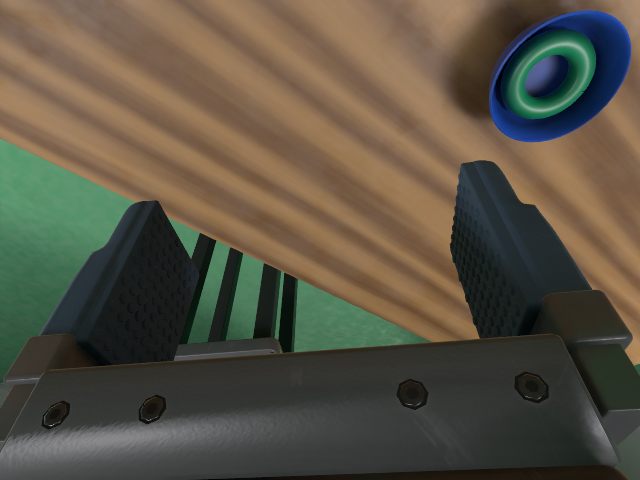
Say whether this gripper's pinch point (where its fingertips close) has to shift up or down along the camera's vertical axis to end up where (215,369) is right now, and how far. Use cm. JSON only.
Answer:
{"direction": "down", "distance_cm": 2.8}

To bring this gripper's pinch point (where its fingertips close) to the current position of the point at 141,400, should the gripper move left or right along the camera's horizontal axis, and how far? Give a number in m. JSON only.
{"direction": "left", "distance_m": 0.028}

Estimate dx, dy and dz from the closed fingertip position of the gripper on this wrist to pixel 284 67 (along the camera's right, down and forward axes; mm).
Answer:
(-27, -141, 191)

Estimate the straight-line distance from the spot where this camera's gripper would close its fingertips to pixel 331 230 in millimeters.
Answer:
320

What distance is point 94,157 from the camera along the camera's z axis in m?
0.38

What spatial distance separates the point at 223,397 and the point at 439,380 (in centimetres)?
3.6

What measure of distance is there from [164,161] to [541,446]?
398 millimetres

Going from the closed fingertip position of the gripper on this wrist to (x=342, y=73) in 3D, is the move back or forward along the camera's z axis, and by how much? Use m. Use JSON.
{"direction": "forward", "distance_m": 0.194}

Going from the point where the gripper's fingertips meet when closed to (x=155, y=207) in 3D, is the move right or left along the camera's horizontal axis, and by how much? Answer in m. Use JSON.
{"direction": "left", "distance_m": 0.050}

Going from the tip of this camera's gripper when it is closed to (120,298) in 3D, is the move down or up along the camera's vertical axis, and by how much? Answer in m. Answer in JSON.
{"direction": "down", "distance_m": 0.020}

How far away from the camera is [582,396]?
0.183 feet

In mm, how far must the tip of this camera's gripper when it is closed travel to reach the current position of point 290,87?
241

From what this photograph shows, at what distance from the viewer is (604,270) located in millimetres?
500

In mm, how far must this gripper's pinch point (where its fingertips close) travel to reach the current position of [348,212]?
304

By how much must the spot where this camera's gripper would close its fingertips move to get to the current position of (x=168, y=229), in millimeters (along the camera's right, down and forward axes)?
(-48, 1, -3)

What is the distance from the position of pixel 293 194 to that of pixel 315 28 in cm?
16.5

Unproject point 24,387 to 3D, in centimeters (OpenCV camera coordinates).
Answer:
(-6.2, 3.1, 8.0)

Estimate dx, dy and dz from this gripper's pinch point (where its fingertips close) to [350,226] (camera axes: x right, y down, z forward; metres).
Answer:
(0.038, -0.011, 0.315)

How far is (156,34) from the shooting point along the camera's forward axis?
0.999 ft

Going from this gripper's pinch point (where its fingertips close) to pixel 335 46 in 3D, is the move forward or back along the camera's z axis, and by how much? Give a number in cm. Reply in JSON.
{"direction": "forward", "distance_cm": 17.9}
